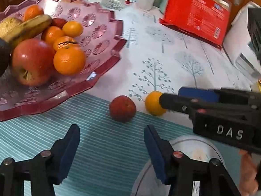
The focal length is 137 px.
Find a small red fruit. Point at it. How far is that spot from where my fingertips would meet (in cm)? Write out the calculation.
Where the fingertips would meet: at (110, 128), depth ~ 13.1 cm
Small red fruit: at (122, 108), depth ~ 16.2 cm
Ahead = object depth - fingertip depth = 16.2 - 13.1 = 3.1 cm
Right of the fingertips ~ 1.5 cm
Down from the fingertips ~ -1.6 cm
Total distance = sqrt(ahead**2 + right**2 + down**2) = sqrt(3.1**2 + 1.5**2 + (-1.6)**2) = 3.8 cm
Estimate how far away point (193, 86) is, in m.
0.247
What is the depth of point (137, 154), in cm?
15.9
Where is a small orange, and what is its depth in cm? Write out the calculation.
Position in the image: (153, 103)
Opposite edges: (151, 91), (158, 116)
Apparent span = sqrt((158 - 151)**2 + (116 - 91)**2) = 26 px
Physical span ~ 3.6 cm
Depth = focal length * physical span / apparent span = 137 * 3.6 / 26 = 19.0 cm
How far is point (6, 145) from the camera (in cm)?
12.9
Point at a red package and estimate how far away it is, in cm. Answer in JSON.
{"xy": [195, 9], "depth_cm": 30.7}
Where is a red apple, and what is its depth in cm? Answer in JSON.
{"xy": [32, 62], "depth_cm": 13.7}
